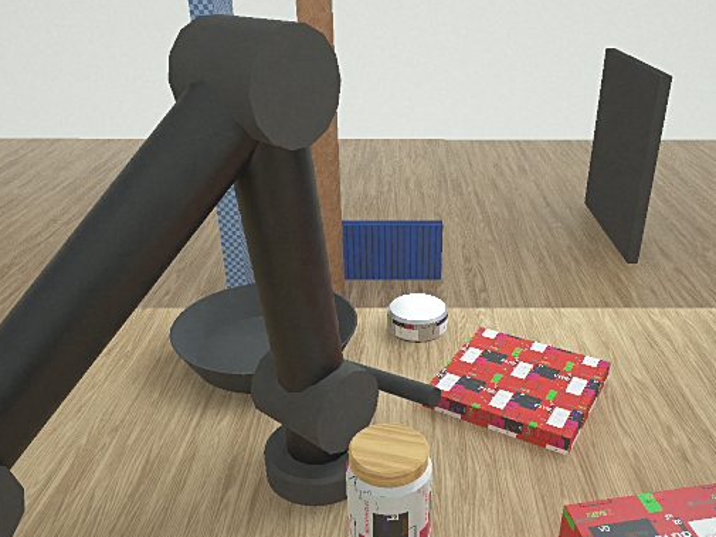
What distance separates the jar at pixel (389, 507) from the box at pixel (521, 388)?
A: 31.4 centimeters B: 59.4 centimeters C: 16.6 centimeters
A
Would you say the jar at pixel (389, 507) lies more than 30 centimeters from where the camera is?
A: No B: Yes
B
I'd like to know the distance between the can at pixel (417, 318) and the point at (421, 469).
A: 40.7 centimeters B: 82.8 centimeters C: 168.5 centimeters D: 342.6 centimeters
A
What distance is the point at (149, 228) from the camera at?
A: 69.7 centimeters B: 45.9 centimeters
B
What depth does the camera see the can at pixel (417, 318) at?
A: 153.6 centimeters B: 52.0 centimeters C: 89.4 centimeters D: 263.9 centimeters
C
Okay, how far behind the point at (304, 329) does the box at pixel (521, 388) sit?
A: 19.2 centimeters B: 33.5 centimeters
A
